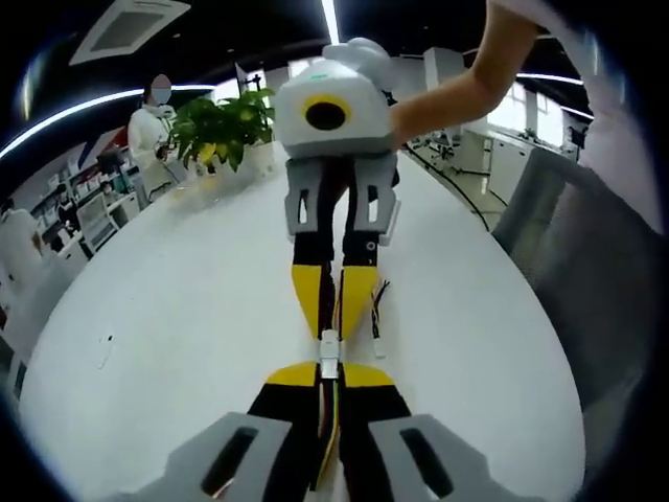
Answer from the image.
Check whether the distance from the camera to the smooth white round tabletop @ <189, 315> is below 15cm. True or false? -> false
Tell me how far into the scene the leafy potted plant @ <220, 126> sits, measured from the camera. -> Maybe 46.2cm.
Taking the spot at <469, 343> as the reference, how far behind it is the spot at <413, 231> in depth? -> Close to 15.0cm.
